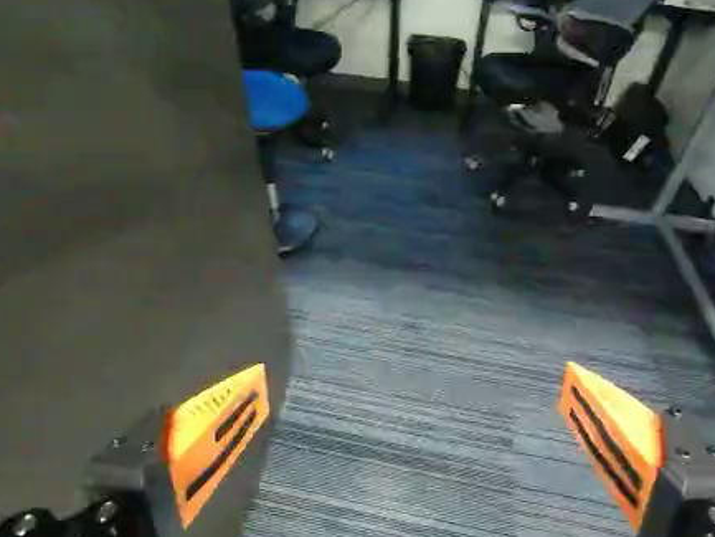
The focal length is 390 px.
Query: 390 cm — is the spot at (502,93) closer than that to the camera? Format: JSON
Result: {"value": true}
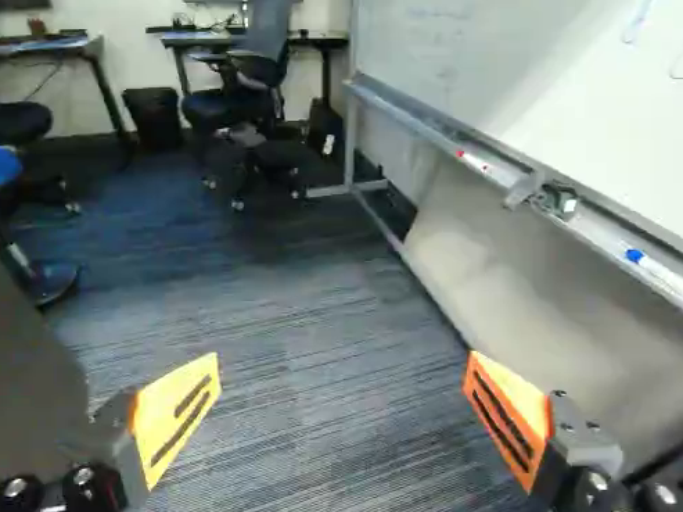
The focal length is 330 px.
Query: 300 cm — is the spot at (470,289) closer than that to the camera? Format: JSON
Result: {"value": true}
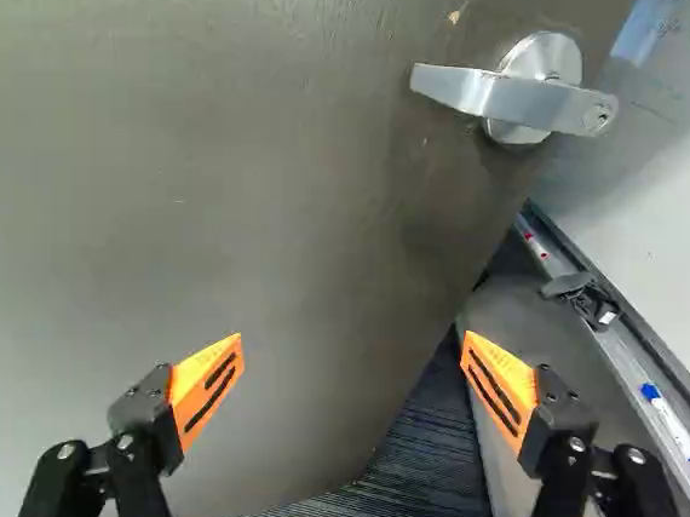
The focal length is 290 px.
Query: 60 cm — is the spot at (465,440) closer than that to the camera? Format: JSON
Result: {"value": false}
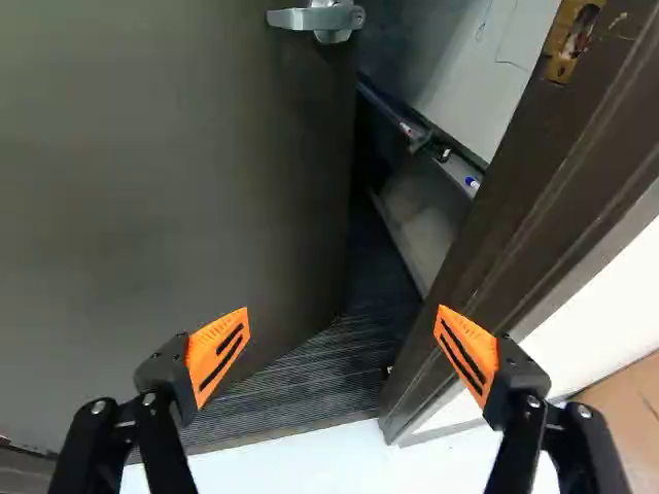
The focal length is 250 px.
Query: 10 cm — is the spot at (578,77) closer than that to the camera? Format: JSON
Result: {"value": false}
